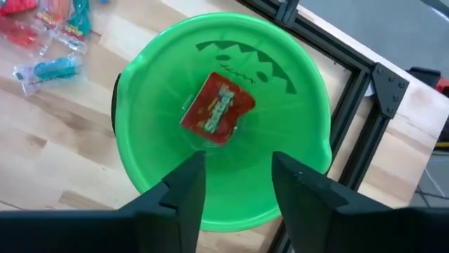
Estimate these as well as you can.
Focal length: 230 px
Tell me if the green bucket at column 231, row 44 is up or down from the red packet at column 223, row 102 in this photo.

up

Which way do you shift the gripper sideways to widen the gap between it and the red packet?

right

